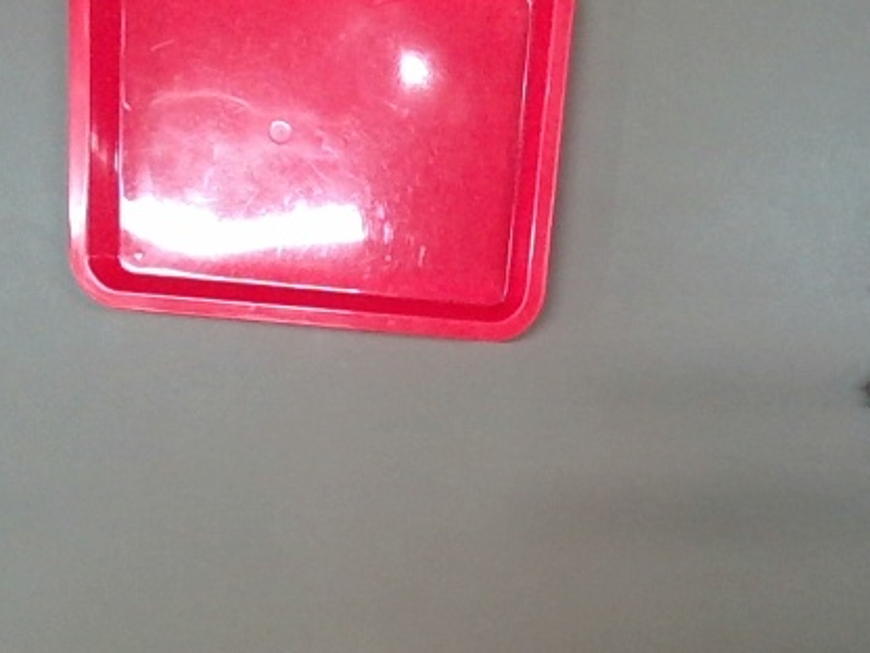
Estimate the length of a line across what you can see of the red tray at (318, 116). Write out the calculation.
Actual size: about 33.3 cm
Opposite edges: (69, 101), (556, 142)
Size in pixels = sqrt((556 - 69)^2 + (142 - 101)^2) = 489 px
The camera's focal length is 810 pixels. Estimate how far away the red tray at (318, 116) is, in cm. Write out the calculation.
Depth = focal length * actual size / size in pixels = 810 * 33.3 / 489 = 55.2 cm
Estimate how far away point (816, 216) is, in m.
0.594
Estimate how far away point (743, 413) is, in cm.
62.1
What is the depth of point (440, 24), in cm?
56.3
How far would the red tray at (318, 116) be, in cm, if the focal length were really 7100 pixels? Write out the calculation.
Depth = focal length * actual size / size in pixels = 7100 * 33.3 / 489 = 483.5 cm
